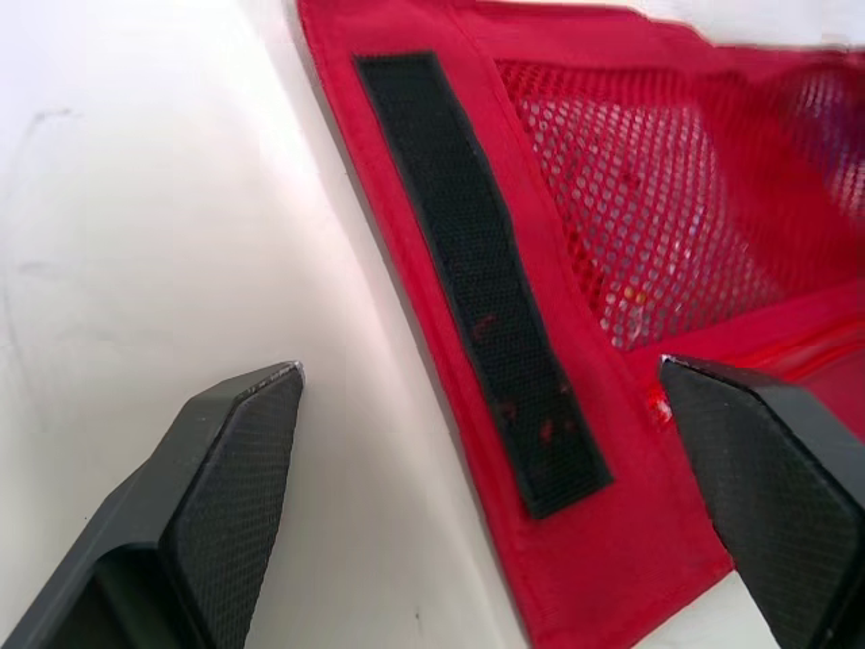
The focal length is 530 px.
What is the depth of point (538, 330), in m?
0.115
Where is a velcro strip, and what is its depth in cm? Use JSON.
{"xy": [472, 271], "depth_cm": 11.5}
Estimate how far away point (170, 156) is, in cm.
10.5
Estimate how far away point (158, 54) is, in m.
0.110
